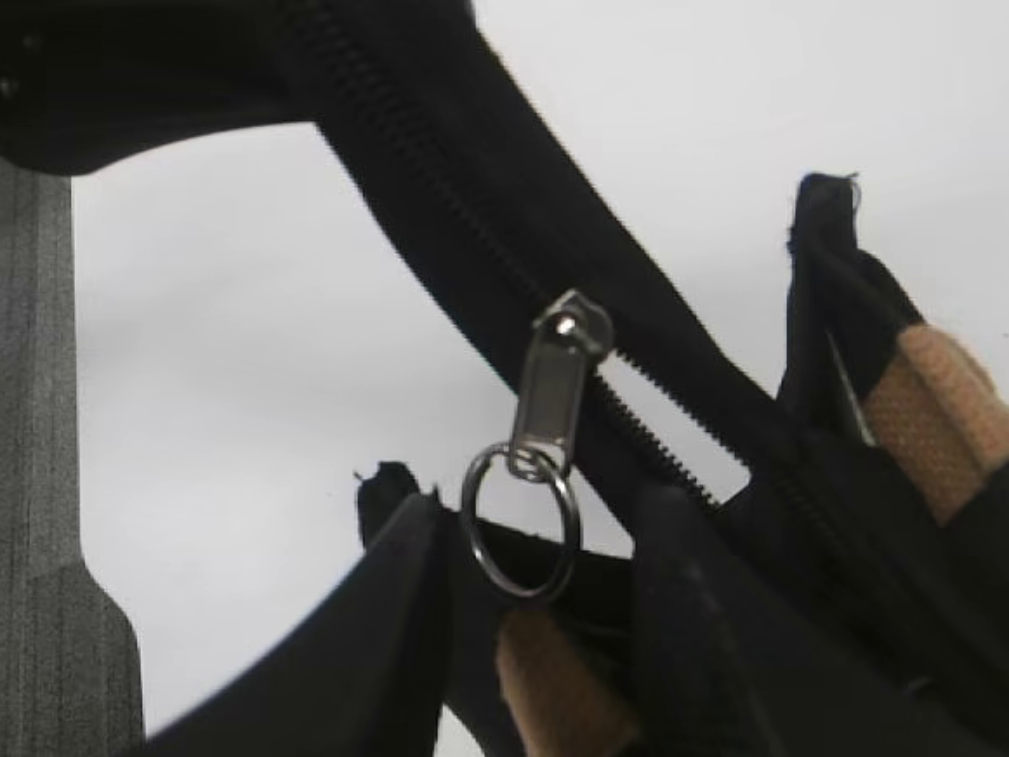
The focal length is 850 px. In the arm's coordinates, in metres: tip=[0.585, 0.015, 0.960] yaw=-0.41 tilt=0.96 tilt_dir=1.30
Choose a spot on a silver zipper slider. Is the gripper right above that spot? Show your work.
Silver zipper slider: pixel (572, 342)
Going straight down, the gripper lands at: (647, 740)
Error right in the image ≈ 0.008 m (as if seen from straight overhead; perspective puts the point's pixel left of the landing spot)
Error up in the image ≈ 0.023 m
Image right, in the arm's axes = (cos(yaw), sin(yaw)) = (cos(-0.41), sin(-0.41)) = (0.917, -0.399)
Image up, in the arm's axes = (-sin(yaw), cos(yaw)) = (0.399, 0.917)
Move = error right × image right + error up × image up = 0.008 × (0.917, -0.399) + 0.023 × (0.399, 0.917) = (0.017, 0.018) m
Target = tip + move = (0.585, 0.015) + (0.017, 0.018) = (0.602, 0.033) m
Length of the move = √(0.017² + 0.018²) = 0.025 m
Lined up (within 0.02 m)? 0.025 ≥ 0.02, so no
